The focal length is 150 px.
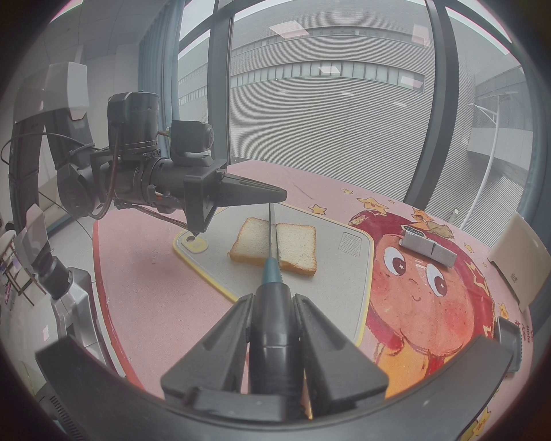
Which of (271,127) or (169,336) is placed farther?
(271,127)

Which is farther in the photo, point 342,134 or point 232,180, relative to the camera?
point 342,134

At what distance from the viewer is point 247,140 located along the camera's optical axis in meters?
1.125

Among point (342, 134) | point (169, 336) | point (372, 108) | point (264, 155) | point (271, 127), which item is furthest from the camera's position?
point (264, 155)

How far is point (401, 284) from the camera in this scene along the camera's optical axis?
0.152 m

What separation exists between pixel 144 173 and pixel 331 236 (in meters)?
0.252

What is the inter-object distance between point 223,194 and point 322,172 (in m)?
0.883

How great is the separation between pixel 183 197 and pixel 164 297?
0.354 ft

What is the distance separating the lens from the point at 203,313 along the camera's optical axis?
12.1cm

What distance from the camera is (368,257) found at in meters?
0.190

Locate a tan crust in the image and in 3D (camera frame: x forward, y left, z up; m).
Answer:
[298, 268], at (0.161, -0.026, -0.054)

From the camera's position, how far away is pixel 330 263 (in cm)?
18.1

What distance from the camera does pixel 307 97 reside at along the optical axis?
0.723m

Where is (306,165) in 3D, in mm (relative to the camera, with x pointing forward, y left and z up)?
(951, -210, 362)

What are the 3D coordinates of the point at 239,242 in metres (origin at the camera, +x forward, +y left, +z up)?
(0.182, 0.044, -0.028)

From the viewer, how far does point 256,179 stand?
0.409 m

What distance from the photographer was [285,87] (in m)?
0.750

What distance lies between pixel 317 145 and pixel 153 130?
905 mm
